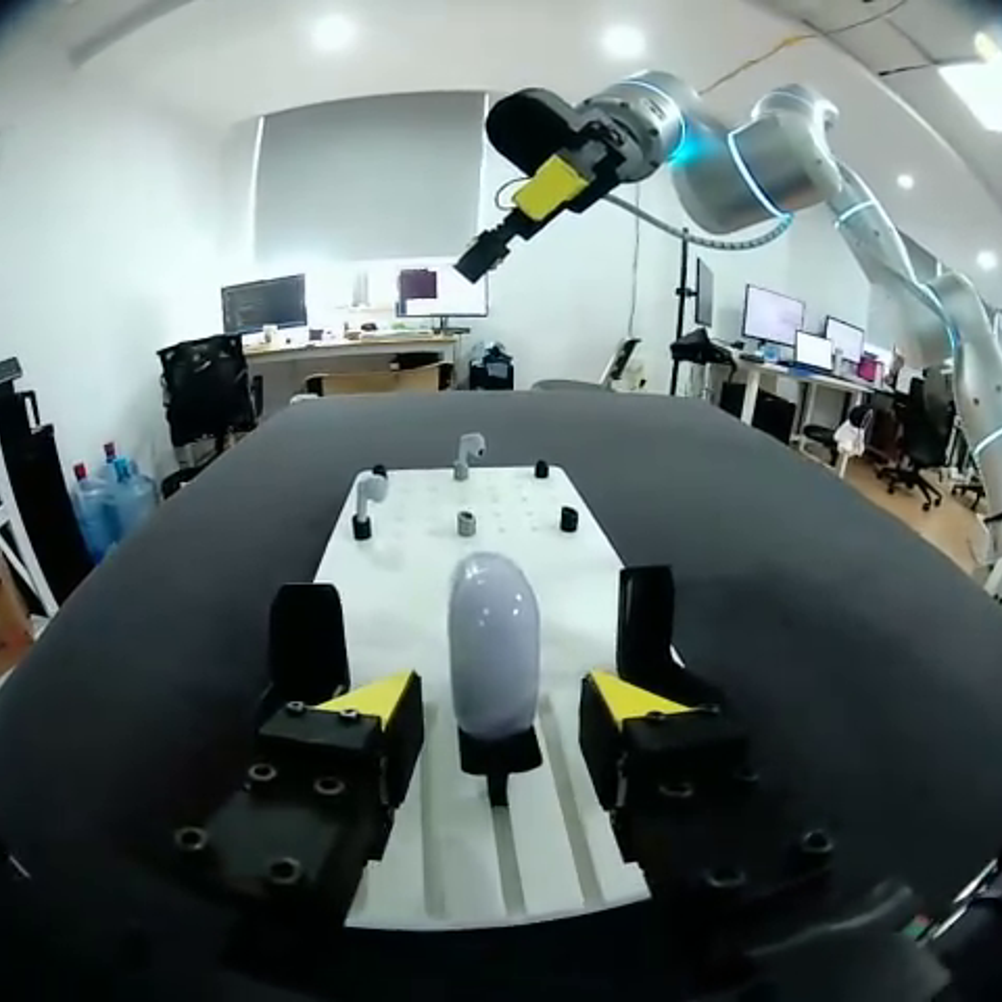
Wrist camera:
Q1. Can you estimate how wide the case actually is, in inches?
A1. 0.9 in.

